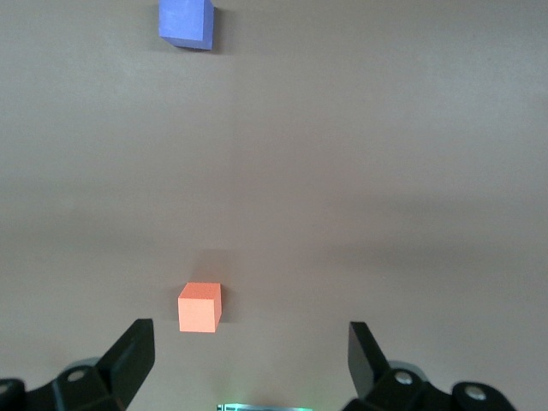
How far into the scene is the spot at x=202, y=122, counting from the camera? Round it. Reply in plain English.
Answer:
In this image, the depth of the spot at x=202, y=122 is roughly 53 cm.
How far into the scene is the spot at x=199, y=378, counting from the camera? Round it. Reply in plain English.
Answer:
In this image, the depth of the spot at x=199, y=378 is roughly 66 cm.
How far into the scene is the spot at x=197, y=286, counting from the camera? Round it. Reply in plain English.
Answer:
In this image, the depth of the spot at x=197, y=286 is roughly 59 cm.
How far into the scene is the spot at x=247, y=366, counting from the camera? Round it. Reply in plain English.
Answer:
In this image, the depth of the spot at x=247, y=366 is roughly 65 cm.
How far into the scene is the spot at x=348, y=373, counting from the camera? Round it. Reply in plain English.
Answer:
In this image, the depth of the spot at x=348, y=373 is roughly 65 cm.
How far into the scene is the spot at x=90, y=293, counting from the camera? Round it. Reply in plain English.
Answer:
In this image, the depth of the spot at x=90, y=293 is roughly 61 cm.
